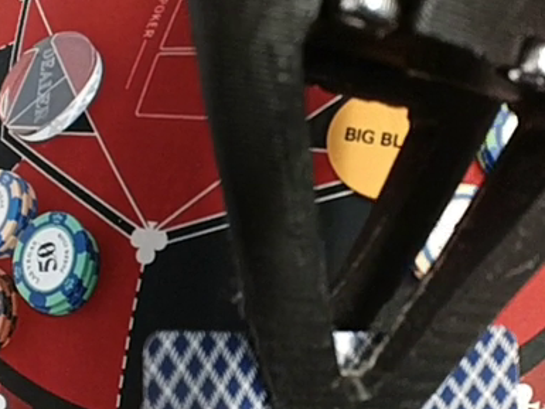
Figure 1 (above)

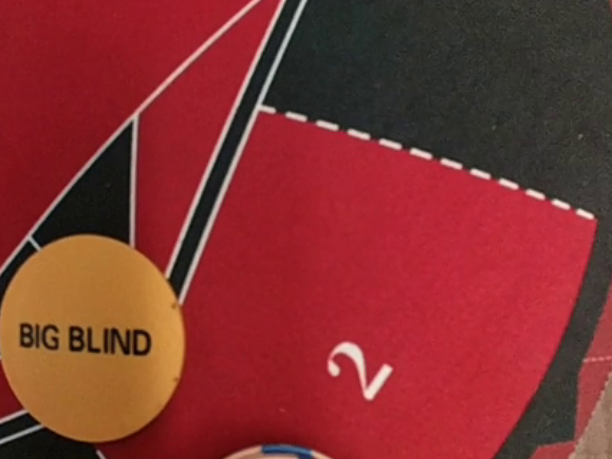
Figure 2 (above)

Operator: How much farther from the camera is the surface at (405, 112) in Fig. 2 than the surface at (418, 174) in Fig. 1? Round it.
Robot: 0.02m
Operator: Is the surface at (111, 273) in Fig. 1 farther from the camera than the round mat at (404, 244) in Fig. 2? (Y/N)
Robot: Y
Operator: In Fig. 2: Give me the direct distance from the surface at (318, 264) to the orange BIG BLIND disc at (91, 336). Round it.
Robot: 0.05m
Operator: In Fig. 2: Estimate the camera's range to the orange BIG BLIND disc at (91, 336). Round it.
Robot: 0.10m
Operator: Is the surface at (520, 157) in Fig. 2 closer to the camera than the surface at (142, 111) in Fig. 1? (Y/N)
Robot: Y
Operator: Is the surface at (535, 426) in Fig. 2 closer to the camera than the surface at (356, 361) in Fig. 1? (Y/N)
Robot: N
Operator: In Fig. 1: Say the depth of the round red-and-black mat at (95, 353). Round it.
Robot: 0.18m
